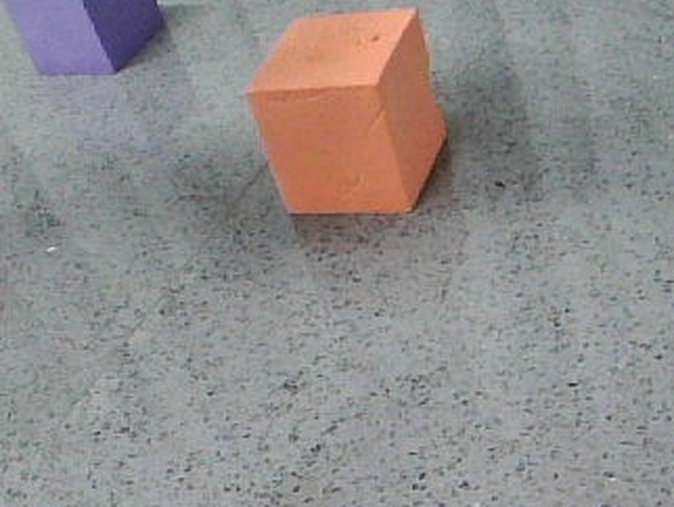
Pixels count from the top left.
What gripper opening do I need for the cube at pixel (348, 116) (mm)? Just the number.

80

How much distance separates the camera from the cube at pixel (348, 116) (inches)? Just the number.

16.4

